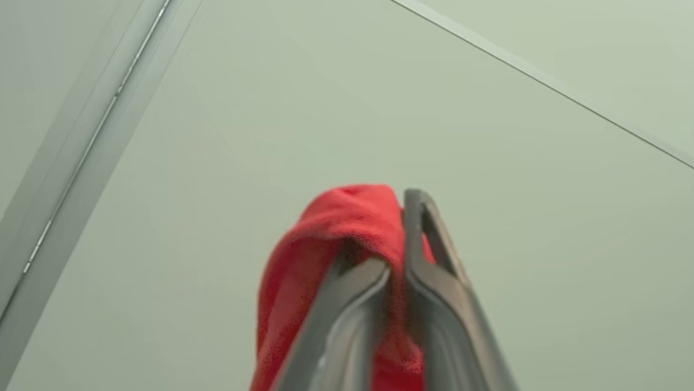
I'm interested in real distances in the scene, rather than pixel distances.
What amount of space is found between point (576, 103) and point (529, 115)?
83mm

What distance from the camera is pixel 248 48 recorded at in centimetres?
53.7

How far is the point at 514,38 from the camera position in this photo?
624mm

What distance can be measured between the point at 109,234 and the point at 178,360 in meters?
0.146

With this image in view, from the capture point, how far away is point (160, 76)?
1.676 feet

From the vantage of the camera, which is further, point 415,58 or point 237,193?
point 415,58

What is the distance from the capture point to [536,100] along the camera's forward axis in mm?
627

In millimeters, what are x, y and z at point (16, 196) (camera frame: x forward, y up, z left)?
(471, -1, 317)

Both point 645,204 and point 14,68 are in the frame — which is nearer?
point 14,68

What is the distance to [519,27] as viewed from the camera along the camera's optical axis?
62.6 centimetres

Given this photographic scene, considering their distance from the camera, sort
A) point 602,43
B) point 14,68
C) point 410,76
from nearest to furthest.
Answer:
1. point 14,68
2. point 410,76
3. point 602,43

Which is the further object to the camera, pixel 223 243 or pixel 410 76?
pixel 410 76

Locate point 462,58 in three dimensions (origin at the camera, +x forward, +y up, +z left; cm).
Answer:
(60.3, 17.9, -15.1)

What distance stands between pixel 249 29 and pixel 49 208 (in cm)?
27.6

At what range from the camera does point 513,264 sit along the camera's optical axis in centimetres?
60.3

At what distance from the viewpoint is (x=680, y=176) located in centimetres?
68.3

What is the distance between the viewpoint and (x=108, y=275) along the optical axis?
49.0cm

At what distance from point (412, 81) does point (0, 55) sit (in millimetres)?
436

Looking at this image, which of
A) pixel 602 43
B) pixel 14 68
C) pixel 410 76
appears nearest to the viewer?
pixel 14 68

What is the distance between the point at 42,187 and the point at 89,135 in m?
0.067

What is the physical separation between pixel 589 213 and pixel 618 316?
150 mm

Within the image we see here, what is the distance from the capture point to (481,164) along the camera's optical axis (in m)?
0.601

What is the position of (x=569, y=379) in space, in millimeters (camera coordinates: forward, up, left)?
(614, -244, -294)
